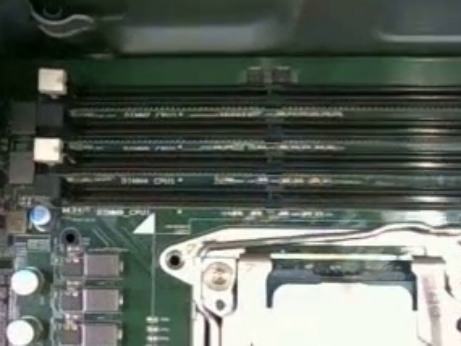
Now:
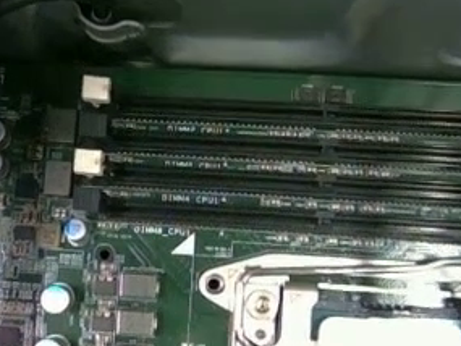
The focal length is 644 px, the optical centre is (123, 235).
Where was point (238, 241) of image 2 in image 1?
[195, 218]
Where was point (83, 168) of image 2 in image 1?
[43, 157]
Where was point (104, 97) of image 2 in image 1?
[60, 89]
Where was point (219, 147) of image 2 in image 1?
[173, 131]
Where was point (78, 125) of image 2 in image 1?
[38, 116]
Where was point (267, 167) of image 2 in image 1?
[219, 147]
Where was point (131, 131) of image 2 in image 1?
[90, 120]
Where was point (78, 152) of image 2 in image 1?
[37, 142]
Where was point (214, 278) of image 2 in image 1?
[174, 255]
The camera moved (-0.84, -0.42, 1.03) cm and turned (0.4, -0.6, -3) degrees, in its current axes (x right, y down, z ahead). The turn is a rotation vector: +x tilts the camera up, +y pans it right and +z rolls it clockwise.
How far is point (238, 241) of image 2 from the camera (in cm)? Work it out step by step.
Match in image 1: (195, 218)
Lens distortion: small
With the camera's turn undone = (195, 218) rotated by (-0.4, 0.6, 3) degrees = (202, 226)
Shift in x = 202 - 238 = -36 px
Pixels from centre = 202 - 123 = 79 px
Depth = (focal length · move right - pixels from centre · move ahead) / shift = (644 · (-0.84) - 79 · 1.03) / (-36) = (-540.96 - 81.37) / (-36) = -622.33 / (-36) = 17.3 cm
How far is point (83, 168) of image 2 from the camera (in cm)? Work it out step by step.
Match in image 1: (43, 157)
Lens distortion: small
With the camera's turn undone = (43, 157) rotated by (-0.4, 0.6, 3) degrees = (54, 158)
Shift in x = 54 - 83 = -29 px
Pixels from centre = 54 - 123 = -69 px
Depth = (focal length · move right - pixels from centre · move ahead) / shift = (644 · (-0.84) - (-69) · 1.03) / (-29) = (-540.96 - (-71.07)) / (-29) = -469.89 / (-29) = 16.2 cm
